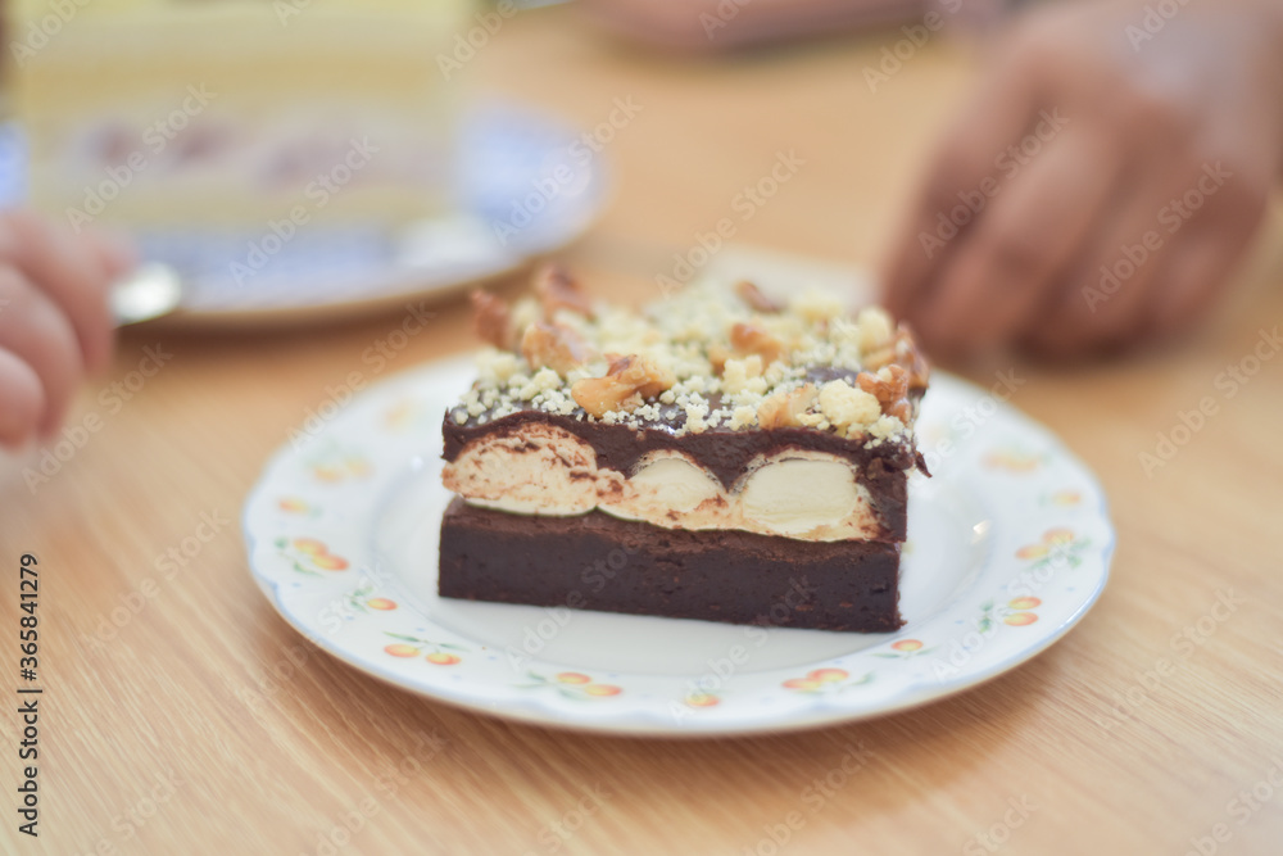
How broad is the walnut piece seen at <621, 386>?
1.1 centimeters
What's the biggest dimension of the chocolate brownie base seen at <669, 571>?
9.1 centimeters
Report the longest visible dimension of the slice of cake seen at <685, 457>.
9.4 centimeters
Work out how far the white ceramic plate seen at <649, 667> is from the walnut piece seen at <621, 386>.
5.5 centimeters
